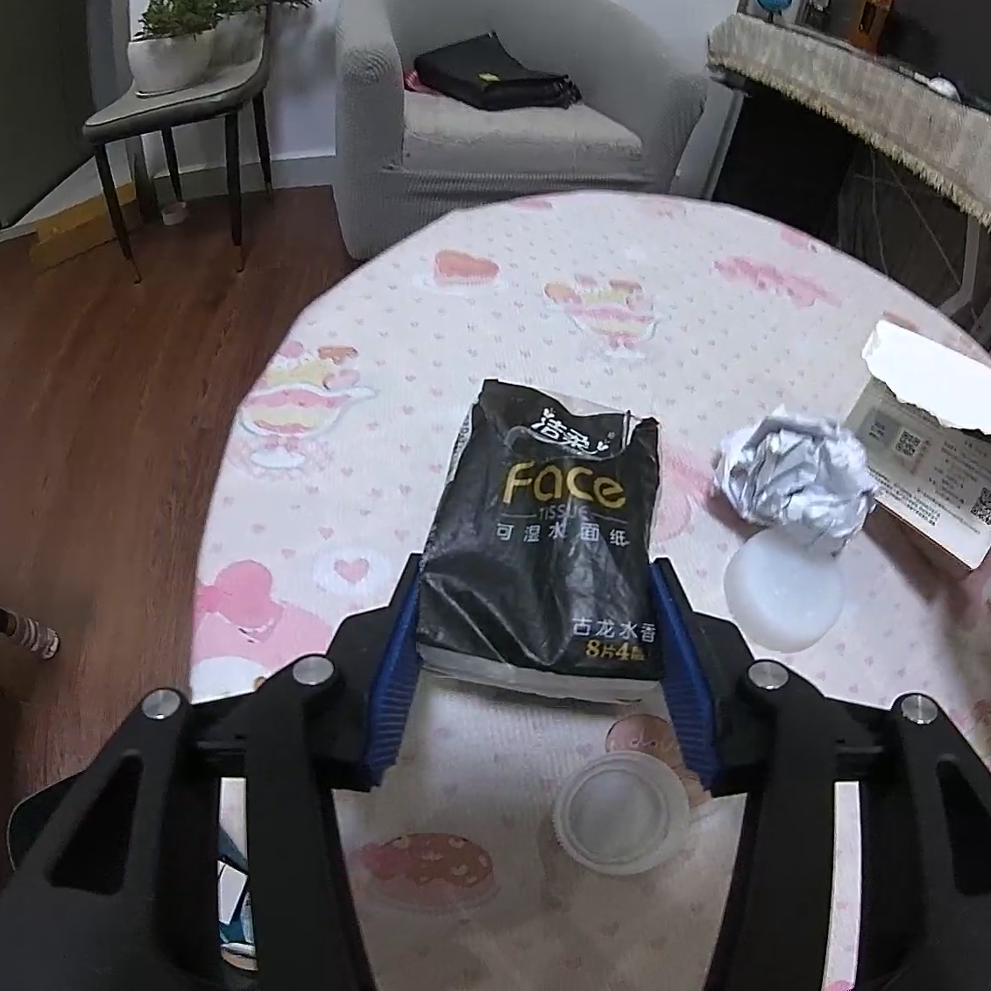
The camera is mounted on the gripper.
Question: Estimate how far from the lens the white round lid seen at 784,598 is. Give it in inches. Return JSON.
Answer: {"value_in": 5.6}

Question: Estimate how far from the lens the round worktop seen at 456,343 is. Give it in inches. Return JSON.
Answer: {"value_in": 8.1}

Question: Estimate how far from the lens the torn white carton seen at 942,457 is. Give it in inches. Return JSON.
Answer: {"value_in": 5.9}

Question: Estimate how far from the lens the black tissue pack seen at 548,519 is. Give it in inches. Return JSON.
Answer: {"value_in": 4.5}

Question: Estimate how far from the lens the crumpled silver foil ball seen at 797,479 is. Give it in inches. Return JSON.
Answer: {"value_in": 5.5}

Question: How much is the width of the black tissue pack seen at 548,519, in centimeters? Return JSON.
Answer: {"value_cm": 4.8}

